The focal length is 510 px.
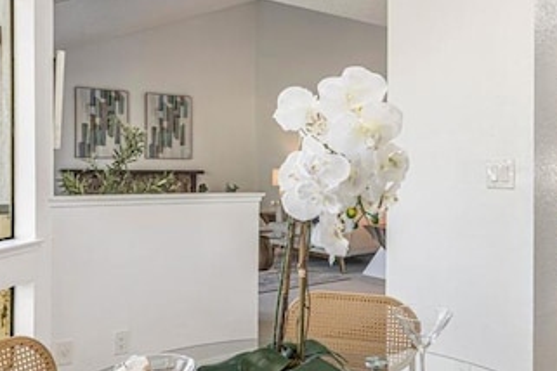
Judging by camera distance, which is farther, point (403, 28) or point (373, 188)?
point (403, 28)

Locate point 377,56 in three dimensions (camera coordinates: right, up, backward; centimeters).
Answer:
(159, 208, -828)

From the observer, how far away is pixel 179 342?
3.10 m

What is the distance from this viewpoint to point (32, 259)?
2.34m

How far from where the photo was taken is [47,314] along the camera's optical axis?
243 cm

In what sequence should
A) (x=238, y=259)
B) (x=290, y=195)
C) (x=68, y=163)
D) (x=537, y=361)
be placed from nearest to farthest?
(x=290, y=195) < (x=537, y=361) < (x=238, y=259) < (x=68, y=163)

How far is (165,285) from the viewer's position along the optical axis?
3045 millimetres

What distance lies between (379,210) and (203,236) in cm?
251

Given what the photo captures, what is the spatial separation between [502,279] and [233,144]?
261 inches

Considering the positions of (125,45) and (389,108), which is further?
(125,45)

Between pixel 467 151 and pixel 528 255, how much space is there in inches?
19.4

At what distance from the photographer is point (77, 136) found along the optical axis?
6.94 metres

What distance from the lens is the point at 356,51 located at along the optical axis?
8.35 m

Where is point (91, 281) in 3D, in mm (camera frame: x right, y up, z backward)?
(-1003, -516, -2740)

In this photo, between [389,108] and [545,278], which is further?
[545,278]

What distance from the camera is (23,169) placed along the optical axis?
7.78 feet

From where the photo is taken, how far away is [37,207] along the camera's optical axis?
238cm

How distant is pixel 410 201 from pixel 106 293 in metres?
1.69

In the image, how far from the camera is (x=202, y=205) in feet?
10.6

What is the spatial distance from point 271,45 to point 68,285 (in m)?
6.63

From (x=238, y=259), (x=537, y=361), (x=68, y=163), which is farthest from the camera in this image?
(x=68, y=163)

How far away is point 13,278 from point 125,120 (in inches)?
211

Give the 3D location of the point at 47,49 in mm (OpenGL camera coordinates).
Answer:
(-1102, 649, -2447)
